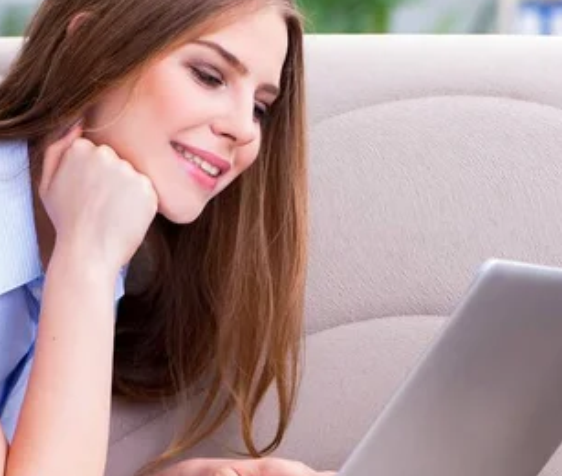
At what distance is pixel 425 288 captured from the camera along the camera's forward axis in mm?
2684

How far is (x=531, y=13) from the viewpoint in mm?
8949

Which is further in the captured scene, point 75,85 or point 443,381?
point 75,85

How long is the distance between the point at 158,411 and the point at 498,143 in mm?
408

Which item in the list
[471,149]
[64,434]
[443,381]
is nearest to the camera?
[443,381]

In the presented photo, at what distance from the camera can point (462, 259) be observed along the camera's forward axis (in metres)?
2.68

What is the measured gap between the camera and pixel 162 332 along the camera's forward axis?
9.14 feet

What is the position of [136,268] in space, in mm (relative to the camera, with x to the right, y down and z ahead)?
(-142, 30, 2871)

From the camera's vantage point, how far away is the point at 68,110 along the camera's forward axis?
8.42 feet

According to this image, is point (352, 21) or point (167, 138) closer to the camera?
point (167, 138)

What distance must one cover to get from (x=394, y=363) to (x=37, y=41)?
1.44 feet

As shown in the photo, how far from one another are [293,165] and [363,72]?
189 millimetres

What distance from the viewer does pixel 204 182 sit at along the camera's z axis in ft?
8.38

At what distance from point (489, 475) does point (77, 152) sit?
1.68 feet

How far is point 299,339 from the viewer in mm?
2674

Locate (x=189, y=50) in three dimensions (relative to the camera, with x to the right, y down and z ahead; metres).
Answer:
(-0.08, -0.16, 2.54)

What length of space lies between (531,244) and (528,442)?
434 mm

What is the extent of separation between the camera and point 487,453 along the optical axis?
7.09 feet

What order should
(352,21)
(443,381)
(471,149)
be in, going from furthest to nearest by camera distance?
1. (352,21)
2. (471,149)
3. (443,381)

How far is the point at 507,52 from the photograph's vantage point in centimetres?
280

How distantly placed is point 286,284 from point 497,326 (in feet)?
2.43

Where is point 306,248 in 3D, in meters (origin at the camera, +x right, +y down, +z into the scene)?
(0.02, 0.01, 2.71)
